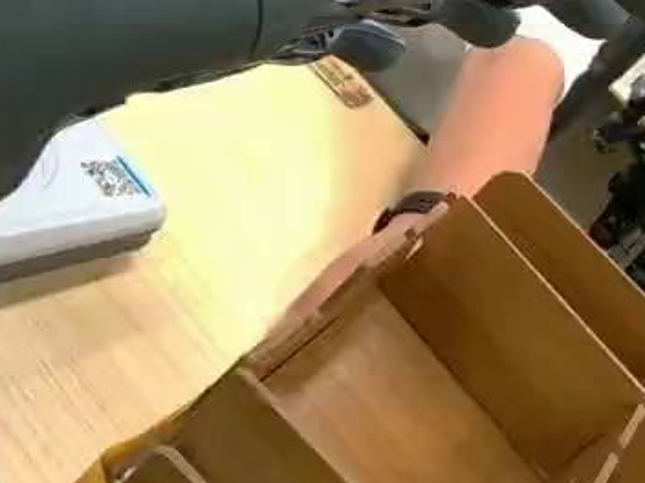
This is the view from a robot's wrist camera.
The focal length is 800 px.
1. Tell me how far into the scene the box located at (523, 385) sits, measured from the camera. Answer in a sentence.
It's roughly 28.2 centimetres from the lens.
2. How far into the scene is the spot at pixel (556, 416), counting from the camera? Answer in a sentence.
Its depth is about 27.7 centimetres.
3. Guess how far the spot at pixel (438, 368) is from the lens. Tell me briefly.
Roughly 29.6 centimetres.
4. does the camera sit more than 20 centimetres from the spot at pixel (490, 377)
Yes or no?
yes
